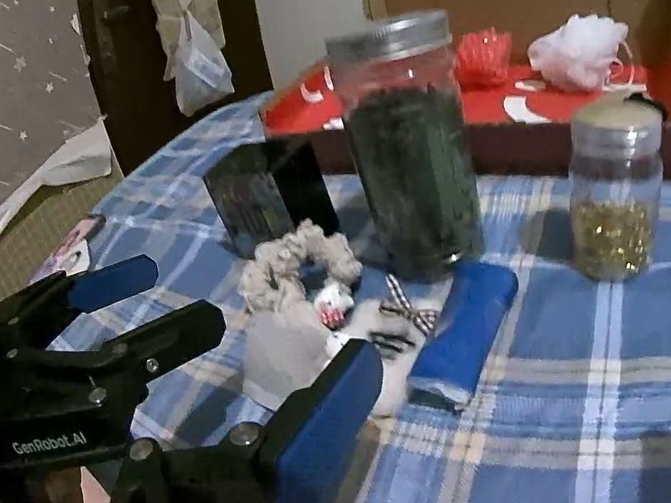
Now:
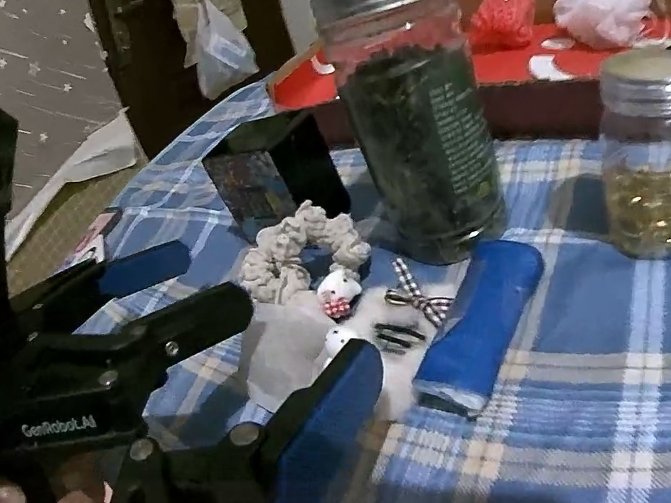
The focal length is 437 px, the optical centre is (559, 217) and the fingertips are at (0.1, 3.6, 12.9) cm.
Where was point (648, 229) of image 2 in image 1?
[609, 255]
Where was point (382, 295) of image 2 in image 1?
[376, 307]
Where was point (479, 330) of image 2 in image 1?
[464, 337]
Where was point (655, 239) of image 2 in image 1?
[615, 264]
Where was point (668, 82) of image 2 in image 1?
[629, 130]
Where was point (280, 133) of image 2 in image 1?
[281, 157]
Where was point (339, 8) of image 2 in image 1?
[355, 52]
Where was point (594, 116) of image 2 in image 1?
[564, 157]
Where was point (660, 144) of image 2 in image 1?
[621, 183]
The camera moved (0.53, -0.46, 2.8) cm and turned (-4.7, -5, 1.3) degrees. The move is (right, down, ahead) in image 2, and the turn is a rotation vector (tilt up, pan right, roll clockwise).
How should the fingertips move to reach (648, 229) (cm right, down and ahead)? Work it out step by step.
Match in image 1: (609, 255)
Lens distortion: small
Without the rotation = (609, 255) rotated by (4.7, 5, -1.3) degrees = (648, 218)
Disparity in y = 218 - 229 = -11 px
Pixels from centre = 218 - 217 = 1 px
Depth = (focal length * move down - pixels from centre * move ahead) / disparity = (437 * (-0.46) - 1 * 2.8) / (-11) = (-201.02 - 2.8) / (-11) = -203.82 / (-11) = 18.5 cm
Right of the camera = (x - centre x) * depth / focal length = (648 - 559) * 18.5 / 437 = 3.8 cm
Down from the camera = (y - centre y) * depth / focal length = (229 - 217) * 18.5 / 437 = 0.5 cm
From the fingertips = (right, down, depth) - fingertips = (3.8, 0.5, 18.5) - (0.1, 3.6, 12.9) = (3.7, -3.1, 5.6) cm
Between the fingers? no
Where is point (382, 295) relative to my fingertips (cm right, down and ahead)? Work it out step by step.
Match in image 1: (376, 307)
Lens distortion: too large to triangulate
Depth by eye: about 16.6 cm
Right of the camera: about -7.2 cm
Down from the camera: about 3.2 cm
From the fingertips = (right, down, depth) - fingertips = (-7.2, 3.2, 16.6) - (0.1, 3.6, 12.9) = (-7.3, -0.4, 3.7) cm
Between the fingers? no
